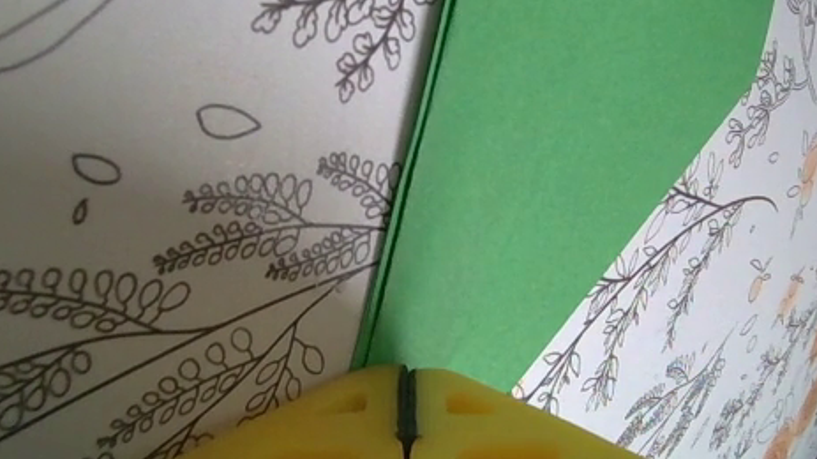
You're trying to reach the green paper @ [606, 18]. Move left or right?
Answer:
Right, no doubt.
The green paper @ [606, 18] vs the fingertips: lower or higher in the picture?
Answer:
In the picture, the green paper @ [606, 18] appears higher than the fingertips.
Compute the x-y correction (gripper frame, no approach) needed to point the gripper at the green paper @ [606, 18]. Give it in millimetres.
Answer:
Go 32 millimetres right and 44 millimetres up.
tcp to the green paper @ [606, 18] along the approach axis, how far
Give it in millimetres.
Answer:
About 37 millimetres along the axis.
